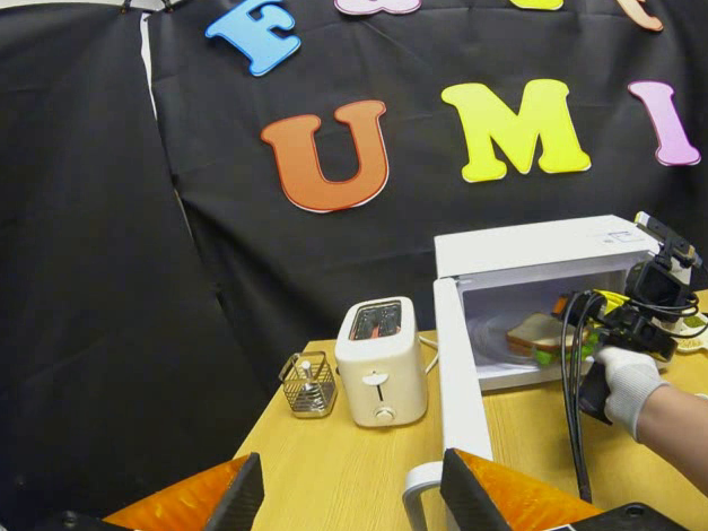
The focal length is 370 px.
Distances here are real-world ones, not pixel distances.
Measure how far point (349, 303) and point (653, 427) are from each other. 72.5 cm
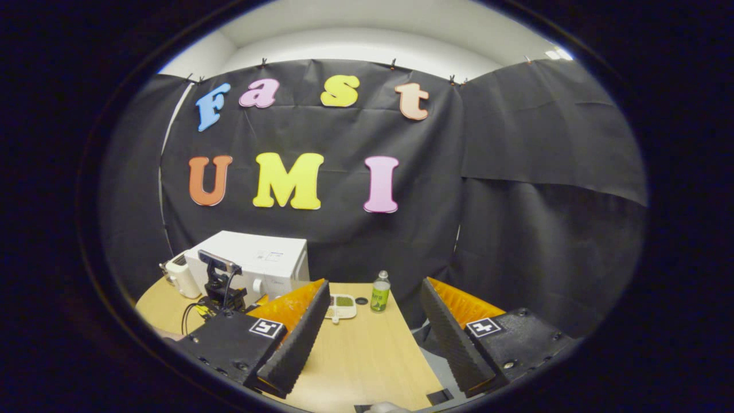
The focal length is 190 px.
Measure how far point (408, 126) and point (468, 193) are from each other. 49.6 cm
